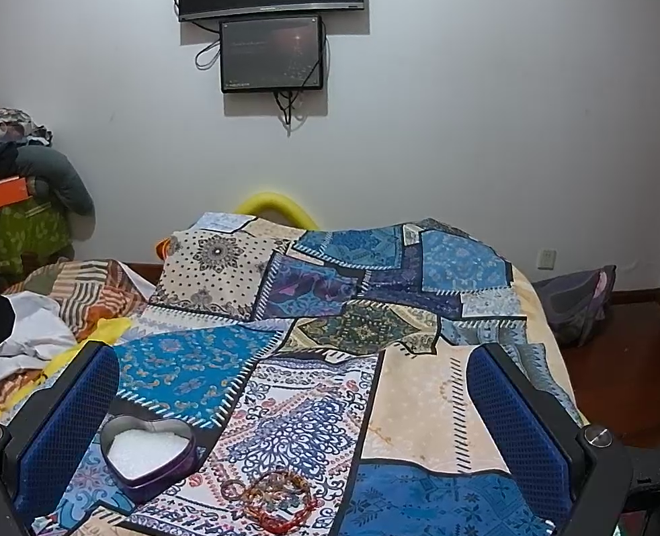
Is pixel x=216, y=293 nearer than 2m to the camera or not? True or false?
true
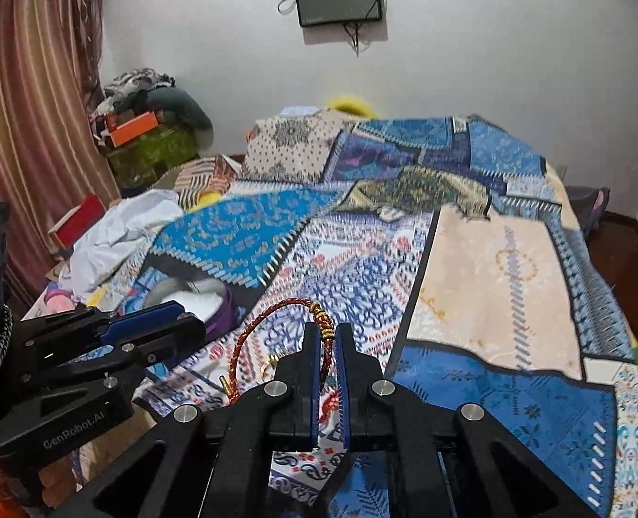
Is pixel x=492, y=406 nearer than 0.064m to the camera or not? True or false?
false
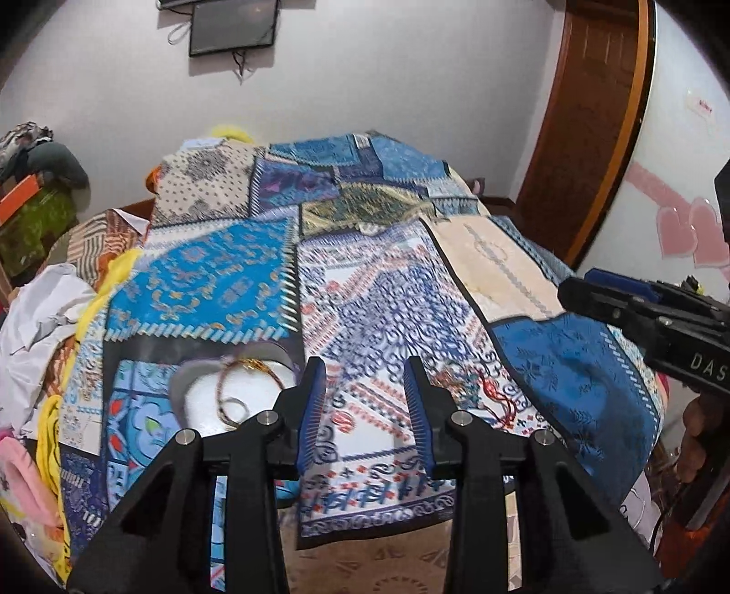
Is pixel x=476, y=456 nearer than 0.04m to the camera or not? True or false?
false
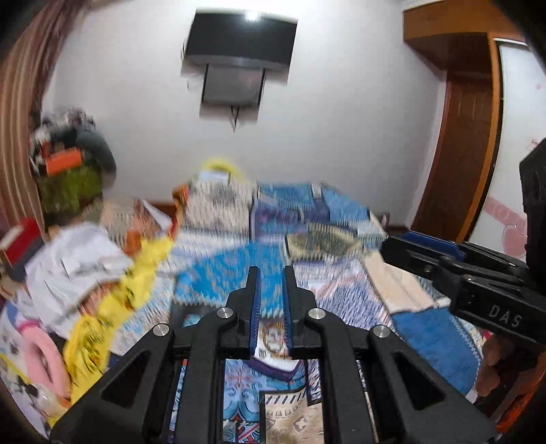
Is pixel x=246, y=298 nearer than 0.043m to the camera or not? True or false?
false
